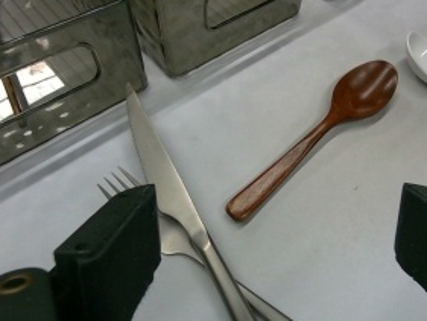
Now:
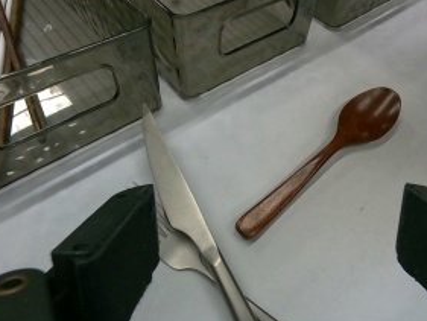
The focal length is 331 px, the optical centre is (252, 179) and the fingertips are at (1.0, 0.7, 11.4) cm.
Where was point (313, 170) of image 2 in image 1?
[306, 149]
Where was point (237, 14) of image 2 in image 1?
out of view
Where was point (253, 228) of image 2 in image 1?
[243, 211]
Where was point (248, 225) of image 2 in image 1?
[239, 208]
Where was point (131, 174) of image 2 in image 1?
[117, 157]
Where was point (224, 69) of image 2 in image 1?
[212, 44]
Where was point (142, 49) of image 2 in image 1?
[122, 24]
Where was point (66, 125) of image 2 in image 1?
[47, 108]
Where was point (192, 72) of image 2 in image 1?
[178, 48]
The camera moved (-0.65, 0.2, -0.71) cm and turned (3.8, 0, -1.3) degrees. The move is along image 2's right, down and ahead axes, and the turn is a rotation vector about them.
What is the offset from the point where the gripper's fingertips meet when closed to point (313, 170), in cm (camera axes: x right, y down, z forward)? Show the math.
Match in image 1: (306, 149)
Lens distortion: small
Corrected for the turn = (306, 149) rotated by (-3.8, 0, 1.3) degrees = (306, 172)
Parallax in x = 306 - 313 = -7 px, too small to triangulate
Estimated depth: about 24.4 cm
Right of the camera = (x - centre x) * depth / focal length = (313 - 252) * 24.4 / 331 = 4.5 cm
Down from the camera = (y - centre y) * depth / focal length = (170 - 179) * 24.4 / 331 = -0.7 cm
Offset = (right, down, depth) - fingertips = (4.5, -0.7, 24.4) - (1.0, 0.7, 11.4) = (3.5, -1.4, 13.0) cm
Would the fingertips close on that exact spot? no
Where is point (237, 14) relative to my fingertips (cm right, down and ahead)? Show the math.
Match in image 1: out of view, so can't triangulate
Estimated depth: about 24.2 cm
Right of the camera = (x - centre x) * depth / focal length = (237 - 252) * 24.2 / 331 = -1.1 cm
Down from the camera = (y - centre y) * depth / focal length = (14 - 179) * 24.2 / 331 = -12.1 cm
Offset = (right, down, depth) - fingertips = (-1.1, -12.1, 24.2) - (1.0, 0.7, 11.4) = (-2.1, -12.8, 12.8) cm
Would the fingertips close on that exact spot? no
